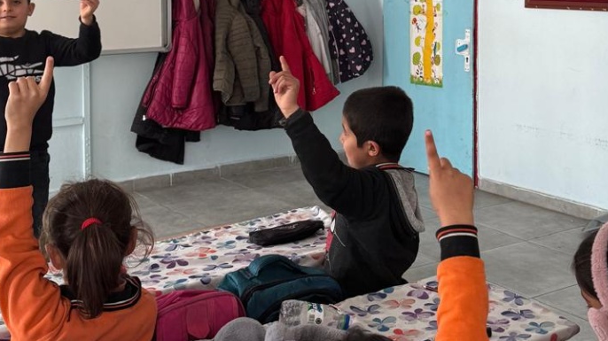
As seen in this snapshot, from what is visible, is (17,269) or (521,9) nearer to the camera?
(17,269)

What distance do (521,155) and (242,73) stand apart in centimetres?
181

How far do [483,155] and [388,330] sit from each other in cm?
398

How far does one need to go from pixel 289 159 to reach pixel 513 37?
1.96 metres

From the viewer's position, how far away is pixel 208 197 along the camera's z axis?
20.0ft

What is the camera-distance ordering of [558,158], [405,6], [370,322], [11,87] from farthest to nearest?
[405,6], [558,158], [370,322], [11,87]

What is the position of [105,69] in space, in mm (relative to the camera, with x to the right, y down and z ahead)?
(-1208, -617, 6027)

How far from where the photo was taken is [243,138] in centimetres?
668

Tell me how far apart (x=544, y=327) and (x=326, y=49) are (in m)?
4.53

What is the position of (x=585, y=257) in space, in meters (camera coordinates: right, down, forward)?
(0.51, 0.16, 1.73)

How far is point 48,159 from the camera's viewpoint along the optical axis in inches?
149

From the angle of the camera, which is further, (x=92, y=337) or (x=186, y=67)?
(x=186, y=67)

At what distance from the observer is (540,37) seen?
17.9ft

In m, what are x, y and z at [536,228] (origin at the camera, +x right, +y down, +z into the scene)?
(1.25, 0.32, 5.20)

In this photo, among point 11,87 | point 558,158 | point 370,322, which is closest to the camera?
point 11,87

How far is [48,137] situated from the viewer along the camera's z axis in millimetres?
3767

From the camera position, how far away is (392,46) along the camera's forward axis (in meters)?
6.66

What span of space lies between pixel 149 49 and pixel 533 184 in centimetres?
247

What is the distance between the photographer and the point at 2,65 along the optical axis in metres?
3.64

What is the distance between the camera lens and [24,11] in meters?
3.69

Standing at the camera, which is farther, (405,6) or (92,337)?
(405,6)

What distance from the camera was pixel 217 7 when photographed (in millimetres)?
6162

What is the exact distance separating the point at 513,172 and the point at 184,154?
2131 millimetres
